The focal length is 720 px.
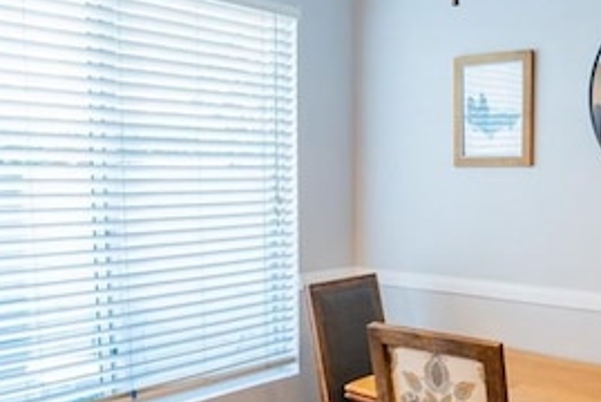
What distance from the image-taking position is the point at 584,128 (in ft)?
8.31

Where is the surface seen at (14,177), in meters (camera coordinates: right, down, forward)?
(-0.84, -0.06, 2.41)

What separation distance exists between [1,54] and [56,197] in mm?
446

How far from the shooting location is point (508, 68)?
2771mm

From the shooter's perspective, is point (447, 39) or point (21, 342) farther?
point (447, 39)

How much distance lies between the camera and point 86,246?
258 centimetres

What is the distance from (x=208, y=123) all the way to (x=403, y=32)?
0.94m

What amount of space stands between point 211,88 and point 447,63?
37.6 inches

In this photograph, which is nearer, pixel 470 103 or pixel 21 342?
pixel 21 342

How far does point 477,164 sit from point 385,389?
49.6 inches

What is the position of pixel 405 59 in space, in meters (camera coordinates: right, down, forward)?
(0.47, -0.61, 3.18)

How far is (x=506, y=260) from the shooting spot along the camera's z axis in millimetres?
2791

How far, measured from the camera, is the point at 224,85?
295cm

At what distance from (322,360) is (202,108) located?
1.05 m

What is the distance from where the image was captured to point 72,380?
256cm

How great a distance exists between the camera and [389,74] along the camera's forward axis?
3.24 m

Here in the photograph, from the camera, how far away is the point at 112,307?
265 cm

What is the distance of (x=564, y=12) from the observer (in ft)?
8.51

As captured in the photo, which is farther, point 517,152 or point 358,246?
point 358,246

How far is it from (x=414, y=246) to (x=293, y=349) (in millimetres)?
694

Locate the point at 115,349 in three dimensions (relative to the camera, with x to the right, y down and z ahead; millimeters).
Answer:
(-632, 529, 2664)
